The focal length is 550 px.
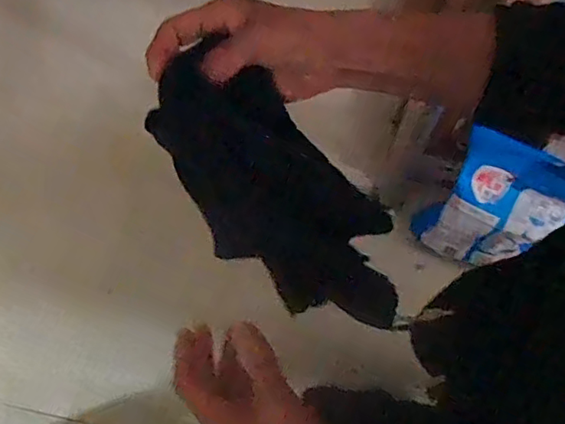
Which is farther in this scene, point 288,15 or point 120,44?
point 120,44

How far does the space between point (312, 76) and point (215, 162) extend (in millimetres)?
99

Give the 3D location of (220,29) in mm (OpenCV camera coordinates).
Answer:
(-43, -125, 375)

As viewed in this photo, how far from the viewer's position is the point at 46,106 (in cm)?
178.4

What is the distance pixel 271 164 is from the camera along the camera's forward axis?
1.411ft

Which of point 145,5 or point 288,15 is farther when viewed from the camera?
point 145,5

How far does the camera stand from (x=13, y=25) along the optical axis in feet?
5.574

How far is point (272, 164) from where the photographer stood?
0.430 m

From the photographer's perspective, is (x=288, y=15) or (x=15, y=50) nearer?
(x=288, y=15)

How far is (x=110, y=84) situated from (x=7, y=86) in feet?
1.028

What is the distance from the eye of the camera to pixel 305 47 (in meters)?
0.385

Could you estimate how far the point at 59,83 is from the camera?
178.2 cm

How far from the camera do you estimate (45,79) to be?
176.8cm

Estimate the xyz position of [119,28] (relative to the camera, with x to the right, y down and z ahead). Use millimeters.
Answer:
(-528, -595, 1773)

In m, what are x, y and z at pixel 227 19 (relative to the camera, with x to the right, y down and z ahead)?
(-0.038, -0.132, 0.375)

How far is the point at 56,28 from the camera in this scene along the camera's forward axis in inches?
68.19

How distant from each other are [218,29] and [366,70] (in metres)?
0.108

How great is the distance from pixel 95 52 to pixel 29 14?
216mm

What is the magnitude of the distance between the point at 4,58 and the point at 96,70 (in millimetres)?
273

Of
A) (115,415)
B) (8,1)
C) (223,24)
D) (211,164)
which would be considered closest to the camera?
(223,24)

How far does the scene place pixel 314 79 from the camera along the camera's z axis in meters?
0.397

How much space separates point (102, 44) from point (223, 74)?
1575mm

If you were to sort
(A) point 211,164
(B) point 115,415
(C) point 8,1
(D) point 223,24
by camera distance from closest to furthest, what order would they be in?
(D) point 223,24
(A) point 211,164
(B) point 115,415
(C) point 8,1
